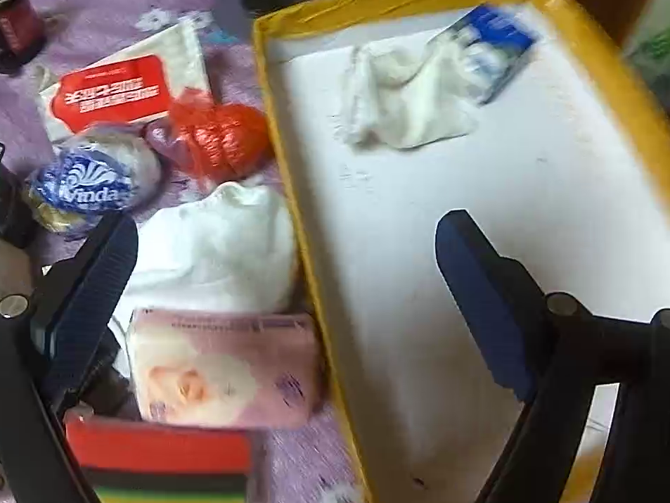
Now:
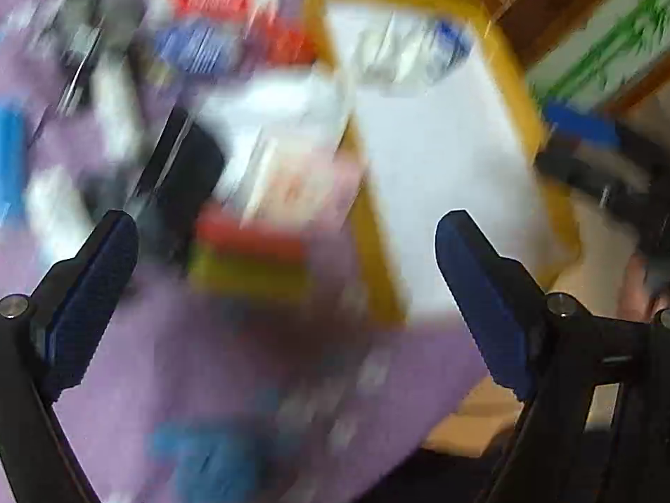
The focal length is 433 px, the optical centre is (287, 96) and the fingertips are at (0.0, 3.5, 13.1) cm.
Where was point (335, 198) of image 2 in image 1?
[275, 383]
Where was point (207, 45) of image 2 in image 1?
[96, 171]
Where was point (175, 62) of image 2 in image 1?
[60, 204]
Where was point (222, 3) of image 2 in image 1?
[128, 102]
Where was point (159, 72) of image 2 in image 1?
[50, 217]
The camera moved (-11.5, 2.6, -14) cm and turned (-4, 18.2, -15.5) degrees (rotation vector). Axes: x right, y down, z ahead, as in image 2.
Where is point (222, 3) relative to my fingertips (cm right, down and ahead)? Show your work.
In image 1: (128, 102)
Lens distortion: small
With the camera's turn undone = (128, 102) rotated by (4, -18.2, 15.5) degrees = (-45, -2)
Shift in x = -45 − 222 = -267 px
Pixels from centre = -45 − 287 = -332 px
Depth = (focal length × move right − pixels from centre × move ahead) / shift = (433 × (-11.5) − (-332) × (-14)) / (-267) = (-4979.5 − 4648) / (-267) = -9627.5 / (-267) = 36.1 cm
Right of the camera ≈ -5.6 cm
Down from the camera ≈ -7.9 cm
Offset = (right, down, depth) − fingertips = (-5.6, -7.9, 36.1) − (0.0, 3.5, 13.1) = (-5.6, -11.4, 23.0) cm
Between the fingers? no
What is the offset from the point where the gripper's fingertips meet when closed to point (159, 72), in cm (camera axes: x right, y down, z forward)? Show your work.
In image 1: (50, 217)
Lens distortion: too large to triangulate
Depth ≈ 30.4 cm
Right of the camera ≈ -9.3 cm
Down from the camera ≈ -1.7 cm
Offset = (right, down, depth) − fingertips = (-9.3, -1.7, 30.4) − (0.0, 3.5, 13.1) = (-9.3, -5.2, 17.3) cm
Between the fingers? no
